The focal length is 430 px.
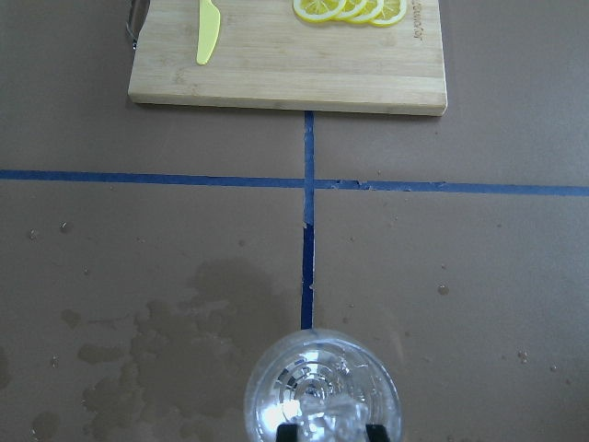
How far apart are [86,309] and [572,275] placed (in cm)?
44.8

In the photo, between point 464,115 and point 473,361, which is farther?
point 464,115

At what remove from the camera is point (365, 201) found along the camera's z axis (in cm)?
41.9

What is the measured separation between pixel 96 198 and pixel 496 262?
1.276 ft

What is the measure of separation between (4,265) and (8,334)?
6.4cm

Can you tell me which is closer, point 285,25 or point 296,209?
point 296,209

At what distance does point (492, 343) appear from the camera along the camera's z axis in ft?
1.24

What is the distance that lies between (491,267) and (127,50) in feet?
1.46

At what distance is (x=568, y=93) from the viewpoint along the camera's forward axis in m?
0.46

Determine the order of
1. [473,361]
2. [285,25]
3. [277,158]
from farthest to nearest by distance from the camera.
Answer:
[285,25] > [277,158] > [473,361]

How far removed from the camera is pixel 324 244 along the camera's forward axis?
40.4 centimetres

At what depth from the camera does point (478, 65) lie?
473mm

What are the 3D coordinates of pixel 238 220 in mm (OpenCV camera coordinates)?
(-55, 1, 410)

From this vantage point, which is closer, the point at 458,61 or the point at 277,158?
the point at 277,158

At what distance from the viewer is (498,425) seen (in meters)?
0.36

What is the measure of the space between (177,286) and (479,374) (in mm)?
279

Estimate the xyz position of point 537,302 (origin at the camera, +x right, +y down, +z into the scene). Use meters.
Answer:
(0.222, 0.076, 0.390)

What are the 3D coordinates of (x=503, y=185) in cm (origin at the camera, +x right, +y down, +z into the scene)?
(20.9, -3.4, 42.8)

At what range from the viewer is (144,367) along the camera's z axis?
366 millimetres

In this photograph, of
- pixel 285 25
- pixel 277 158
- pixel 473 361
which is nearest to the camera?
pixel 473 361

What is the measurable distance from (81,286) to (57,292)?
0.071 feet

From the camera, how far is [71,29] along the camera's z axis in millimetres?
479

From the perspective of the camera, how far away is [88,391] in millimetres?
359
